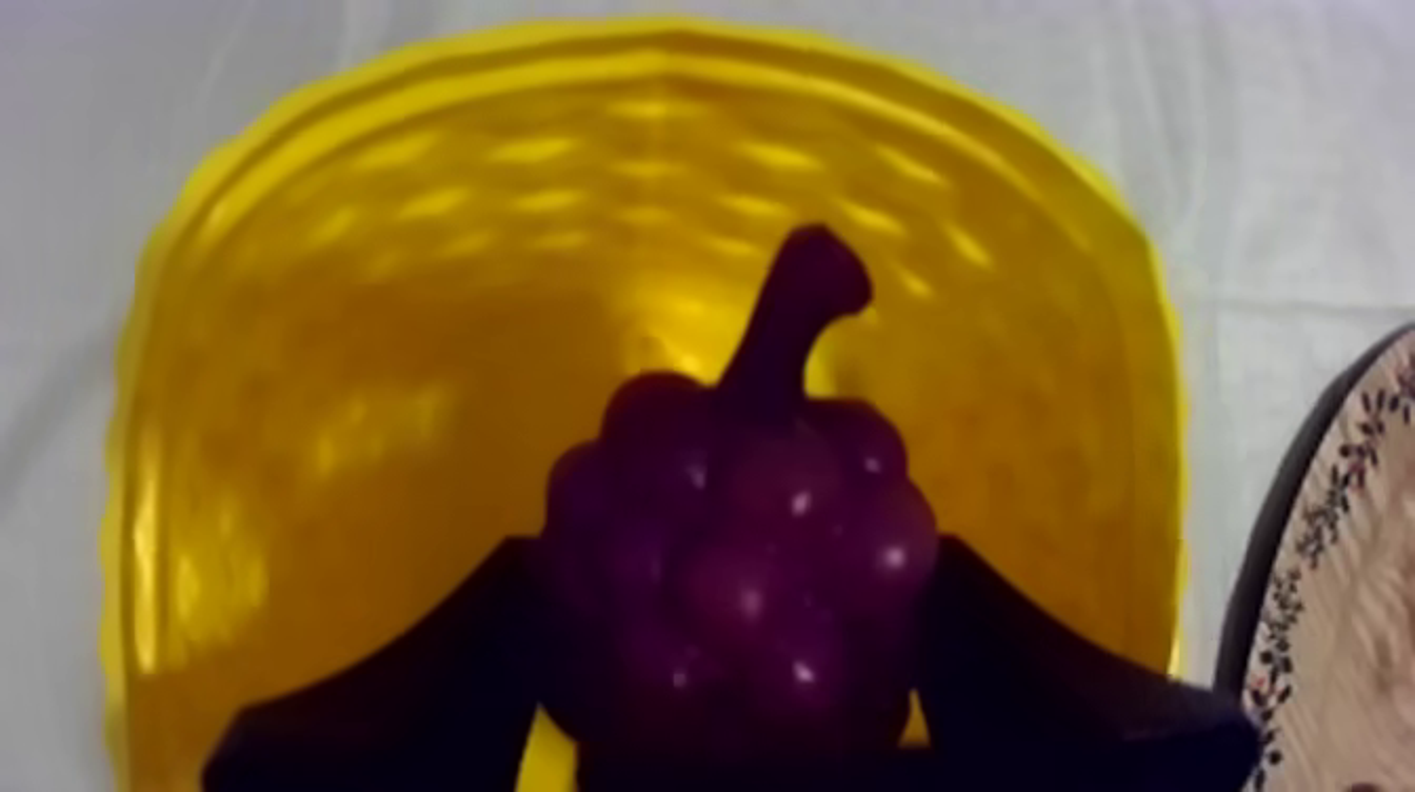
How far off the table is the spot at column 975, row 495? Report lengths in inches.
2in

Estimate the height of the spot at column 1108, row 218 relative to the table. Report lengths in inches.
4in

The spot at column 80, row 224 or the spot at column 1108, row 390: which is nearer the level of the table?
The spot at column 80, row 224

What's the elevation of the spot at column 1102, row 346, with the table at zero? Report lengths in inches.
4in

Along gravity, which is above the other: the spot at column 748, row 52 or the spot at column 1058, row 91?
The spot at column 748, row 52

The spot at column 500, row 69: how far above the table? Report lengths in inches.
4in

